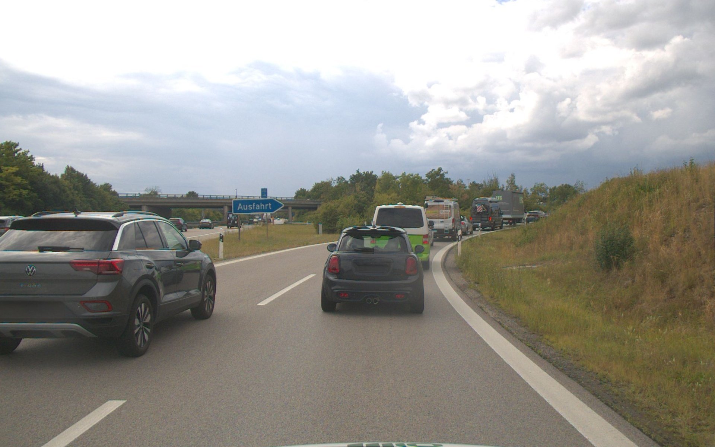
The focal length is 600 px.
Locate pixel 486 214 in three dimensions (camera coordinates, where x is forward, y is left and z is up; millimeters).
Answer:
(54642, -11210, 454)

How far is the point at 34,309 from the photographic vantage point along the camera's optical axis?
17.2 feet

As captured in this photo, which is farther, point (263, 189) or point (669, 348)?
point (263, 189)

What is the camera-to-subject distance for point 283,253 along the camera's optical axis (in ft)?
82.6

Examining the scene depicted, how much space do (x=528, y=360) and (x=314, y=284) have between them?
8.16 meters

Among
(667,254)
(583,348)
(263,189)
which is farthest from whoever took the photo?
(263,189)

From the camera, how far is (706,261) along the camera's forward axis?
1253 cm

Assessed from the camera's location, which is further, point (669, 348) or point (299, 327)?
point (299, 327)

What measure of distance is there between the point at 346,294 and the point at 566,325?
134 inches

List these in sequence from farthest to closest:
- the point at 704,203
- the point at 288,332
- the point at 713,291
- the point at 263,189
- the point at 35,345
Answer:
the point at 263,189 > the point at 704,203 > the point at 713,291 > the point at 288,332 > the point at 35,345

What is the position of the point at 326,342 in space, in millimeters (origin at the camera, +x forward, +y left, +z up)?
(7528, 465, -1461)

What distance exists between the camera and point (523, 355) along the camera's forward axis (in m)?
6.91

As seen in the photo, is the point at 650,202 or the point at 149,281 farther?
the point at 650,202

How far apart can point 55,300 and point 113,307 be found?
0.67m

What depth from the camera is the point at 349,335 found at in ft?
26.4

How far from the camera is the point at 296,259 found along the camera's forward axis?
73.2 ft

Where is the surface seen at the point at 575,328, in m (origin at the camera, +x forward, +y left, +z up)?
(8.69, -3.07, -1.50)

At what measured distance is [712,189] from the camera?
53.8 feet

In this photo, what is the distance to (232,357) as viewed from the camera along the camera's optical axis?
6764 millimetres

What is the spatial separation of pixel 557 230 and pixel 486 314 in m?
18.2

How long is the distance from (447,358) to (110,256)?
3.75 meters

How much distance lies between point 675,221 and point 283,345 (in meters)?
12.7

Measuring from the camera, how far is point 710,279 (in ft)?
38.5
